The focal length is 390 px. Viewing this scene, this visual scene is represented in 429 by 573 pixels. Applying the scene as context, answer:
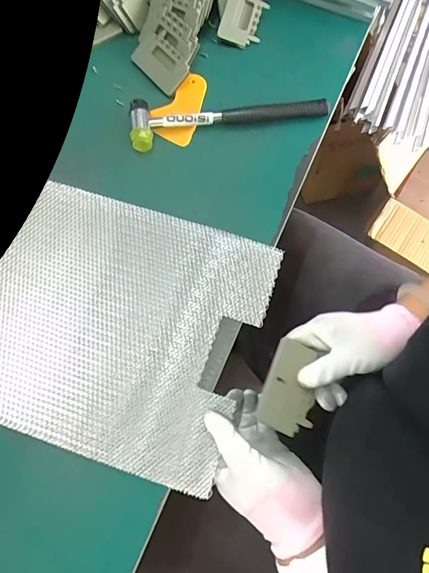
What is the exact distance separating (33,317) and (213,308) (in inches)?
7.22

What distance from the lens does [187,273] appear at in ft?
1.383

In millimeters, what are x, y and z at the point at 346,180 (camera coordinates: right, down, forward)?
(396, -316, 1141)

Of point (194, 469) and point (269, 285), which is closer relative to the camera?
point (194, 469)

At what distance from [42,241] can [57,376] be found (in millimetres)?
147

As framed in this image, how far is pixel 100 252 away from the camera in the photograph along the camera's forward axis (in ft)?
1.410

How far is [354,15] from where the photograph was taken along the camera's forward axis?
1.713ft

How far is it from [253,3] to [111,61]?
210mm

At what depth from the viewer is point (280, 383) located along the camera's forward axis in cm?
38.6

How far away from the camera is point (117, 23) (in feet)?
1.694

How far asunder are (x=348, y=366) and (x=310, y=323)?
0.060 m

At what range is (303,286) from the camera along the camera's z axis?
60.3 centimetres

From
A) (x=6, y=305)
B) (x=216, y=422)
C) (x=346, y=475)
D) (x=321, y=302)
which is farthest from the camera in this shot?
(x=321, y=302)

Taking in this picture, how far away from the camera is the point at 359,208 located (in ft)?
3.981

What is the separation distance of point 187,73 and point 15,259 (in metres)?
0.302

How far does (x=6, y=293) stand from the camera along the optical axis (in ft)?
1.377

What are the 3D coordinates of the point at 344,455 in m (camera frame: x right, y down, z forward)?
(0.099, 0.127, 0.300)

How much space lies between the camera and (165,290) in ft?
1.366

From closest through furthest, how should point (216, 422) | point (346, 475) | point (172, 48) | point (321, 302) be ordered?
point (346, 475) < point (216, 422) < point (172, 48) < point (321, 302)

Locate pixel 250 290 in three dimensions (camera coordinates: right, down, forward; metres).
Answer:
(0.039, 0.004, 0.416)

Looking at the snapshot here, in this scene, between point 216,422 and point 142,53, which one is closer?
point 216,422

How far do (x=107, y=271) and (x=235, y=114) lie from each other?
0.789ft
